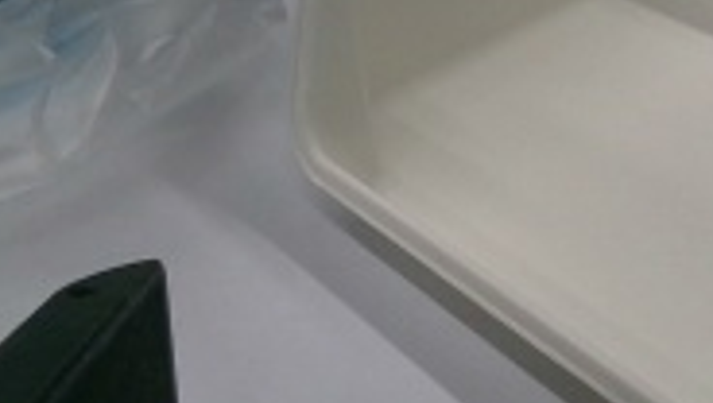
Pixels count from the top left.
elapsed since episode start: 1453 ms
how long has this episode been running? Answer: 1453 ms
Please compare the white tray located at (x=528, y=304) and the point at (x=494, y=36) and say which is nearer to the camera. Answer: the white tray located at (x=528, y=304)
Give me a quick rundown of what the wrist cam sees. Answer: An off-white, rounded-corner container sits on a pale surface and runs out of frame on the right. Some crinkled clear plastic with bluish patches is at the top left, and a dark gripper finger pokes in at the bottom left. The image is fairly blurry.
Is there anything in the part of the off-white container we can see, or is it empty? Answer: The visible part of it is empty.
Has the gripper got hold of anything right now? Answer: Nothing is visibly held or touched by the one dark finger in view.
